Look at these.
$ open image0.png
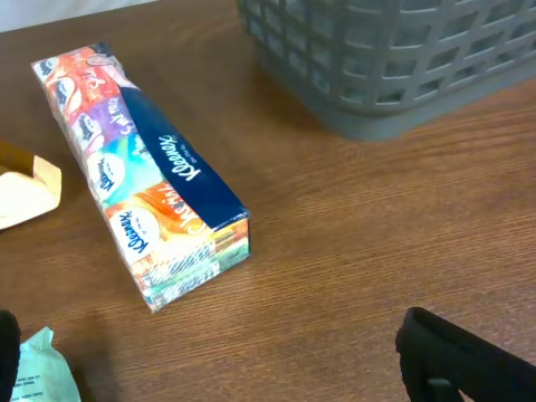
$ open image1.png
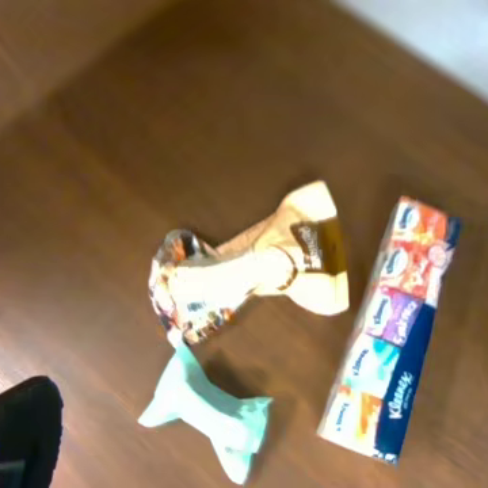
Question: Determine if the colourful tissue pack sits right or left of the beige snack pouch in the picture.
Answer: right

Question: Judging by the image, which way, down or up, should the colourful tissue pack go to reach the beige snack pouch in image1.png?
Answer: up

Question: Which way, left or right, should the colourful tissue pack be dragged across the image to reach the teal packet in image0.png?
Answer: left

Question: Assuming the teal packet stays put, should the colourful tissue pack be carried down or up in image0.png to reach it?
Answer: down

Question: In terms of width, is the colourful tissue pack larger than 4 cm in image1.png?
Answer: Yes.

